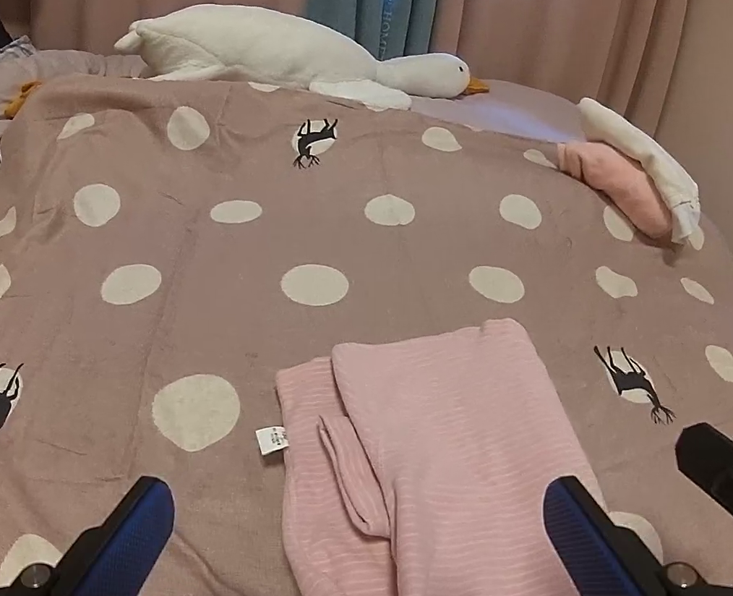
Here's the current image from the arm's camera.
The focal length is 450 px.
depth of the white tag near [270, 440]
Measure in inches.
11.2
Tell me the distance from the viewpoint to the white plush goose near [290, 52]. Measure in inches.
28.4
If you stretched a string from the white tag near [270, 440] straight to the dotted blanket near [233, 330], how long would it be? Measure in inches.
4.9
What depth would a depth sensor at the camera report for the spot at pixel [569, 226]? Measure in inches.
24.7
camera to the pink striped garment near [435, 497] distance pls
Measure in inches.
9.8
